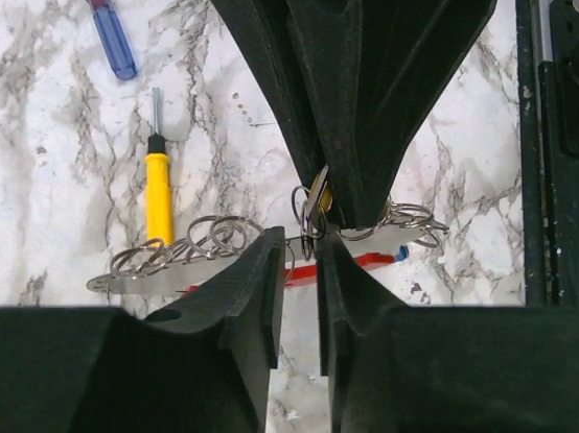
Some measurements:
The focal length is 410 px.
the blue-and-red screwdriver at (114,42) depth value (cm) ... 36
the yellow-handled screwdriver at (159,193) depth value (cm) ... 32
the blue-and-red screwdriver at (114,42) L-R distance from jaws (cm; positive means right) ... -17
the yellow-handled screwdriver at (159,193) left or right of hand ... left
